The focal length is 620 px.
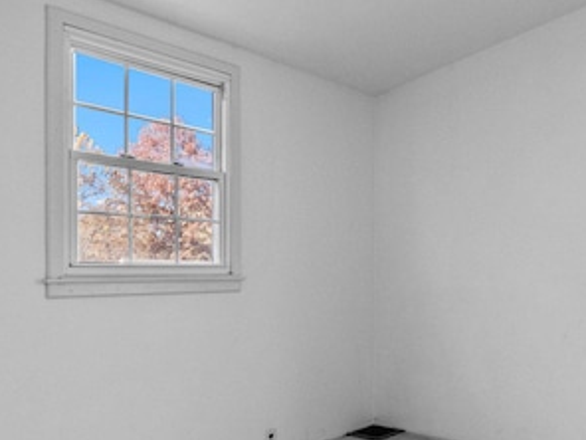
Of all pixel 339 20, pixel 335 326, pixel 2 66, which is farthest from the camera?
pixel 335 326

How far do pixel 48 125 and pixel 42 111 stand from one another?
0.21 feet

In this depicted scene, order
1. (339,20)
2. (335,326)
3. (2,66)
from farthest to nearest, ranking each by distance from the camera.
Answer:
(335,326) → (339,20) → (2,66)

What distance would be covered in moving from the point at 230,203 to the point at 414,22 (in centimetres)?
151

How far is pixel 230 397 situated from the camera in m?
3.70

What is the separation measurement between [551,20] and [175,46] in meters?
2.20

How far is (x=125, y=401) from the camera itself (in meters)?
3.29

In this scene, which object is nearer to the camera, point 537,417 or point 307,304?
point 537,417

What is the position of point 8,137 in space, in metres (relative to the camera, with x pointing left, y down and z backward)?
(1.19, -0.34, -3.06)

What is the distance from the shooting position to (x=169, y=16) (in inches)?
140

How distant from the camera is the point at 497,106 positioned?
13.0 ft

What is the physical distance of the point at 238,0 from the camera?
133 inches

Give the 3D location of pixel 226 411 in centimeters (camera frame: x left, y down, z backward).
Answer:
(37, 112, -367)

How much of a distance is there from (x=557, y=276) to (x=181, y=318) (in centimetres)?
220

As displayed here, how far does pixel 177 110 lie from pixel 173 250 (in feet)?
2.55

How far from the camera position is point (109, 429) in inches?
127

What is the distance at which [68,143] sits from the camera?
10.6ft

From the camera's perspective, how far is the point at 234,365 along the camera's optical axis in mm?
3739

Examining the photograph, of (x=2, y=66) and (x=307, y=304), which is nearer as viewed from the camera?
(x=2, y=66)

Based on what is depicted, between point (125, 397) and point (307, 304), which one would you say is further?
point (307, 304)

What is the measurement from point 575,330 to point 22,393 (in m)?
2.87

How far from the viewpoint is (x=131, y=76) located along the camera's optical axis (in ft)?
11.7

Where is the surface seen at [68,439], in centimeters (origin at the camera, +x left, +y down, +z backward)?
(102, 103, -308)
